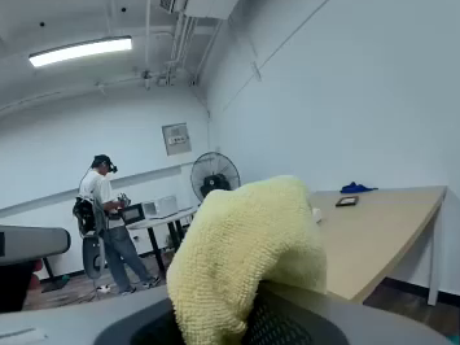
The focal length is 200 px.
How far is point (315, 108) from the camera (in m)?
1.459
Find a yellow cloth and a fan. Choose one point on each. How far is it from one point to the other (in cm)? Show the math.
Yellow cloth: at (255, 232), depth ≈ 8.6 cm
Fan: at (211, 173), depth ≈ 280.3 cm
Difference across the image ≈ 31.1 cm
Depth difference = 280.3 − 8.6 = 271.7 cm
Distance = √(difference across the image² + depth difference²) = √(31.1² + 271.7²) = 273.5 cm
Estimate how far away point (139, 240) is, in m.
3.142
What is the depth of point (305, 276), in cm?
9.7
